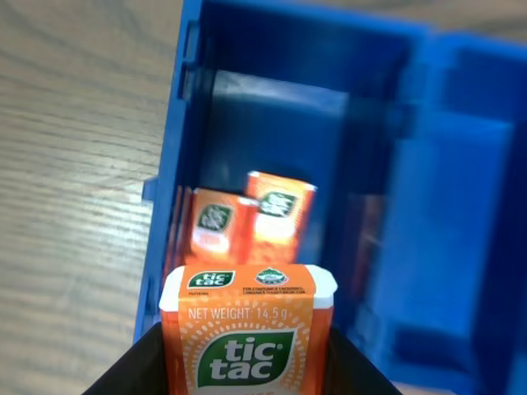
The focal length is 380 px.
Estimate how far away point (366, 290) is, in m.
0.157
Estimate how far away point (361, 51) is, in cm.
15.7
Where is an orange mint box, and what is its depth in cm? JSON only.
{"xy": [244, 312], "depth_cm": 7.6}
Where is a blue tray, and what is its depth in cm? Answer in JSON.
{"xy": [453, 122], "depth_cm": 21.9}
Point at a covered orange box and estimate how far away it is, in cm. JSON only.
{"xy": [284, 195], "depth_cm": 19.0}
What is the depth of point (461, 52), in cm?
14.7
